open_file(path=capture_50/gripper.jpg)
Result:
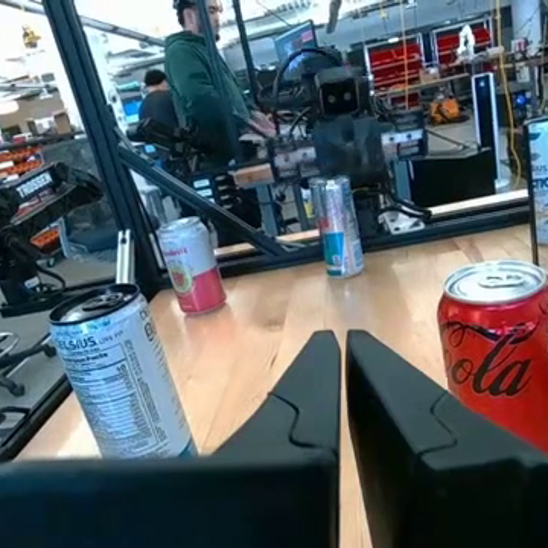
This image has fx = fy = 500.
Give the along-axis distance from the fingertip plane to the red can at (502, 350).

13.0 cm.

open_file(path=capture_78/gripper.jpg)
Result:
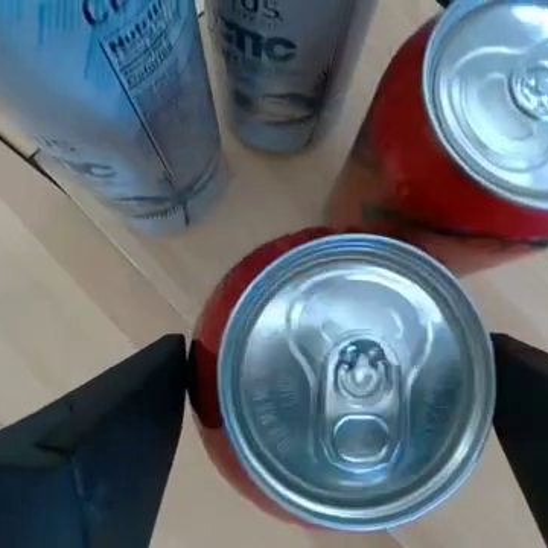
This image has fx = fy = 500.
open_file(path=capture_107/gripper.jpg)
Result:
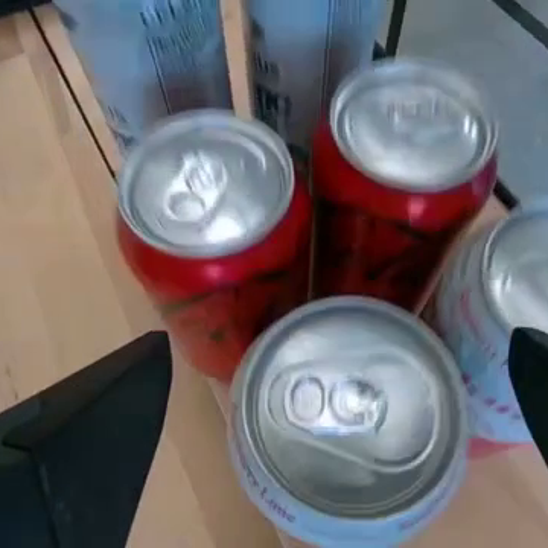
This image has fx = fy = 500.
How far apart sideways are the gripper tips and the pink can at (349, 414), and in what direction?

0.4 cm to the right to line up with the pink can at (349, 414).

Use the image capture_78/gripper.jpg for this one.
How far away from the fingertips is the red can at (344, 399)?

It's 2.3 cm.

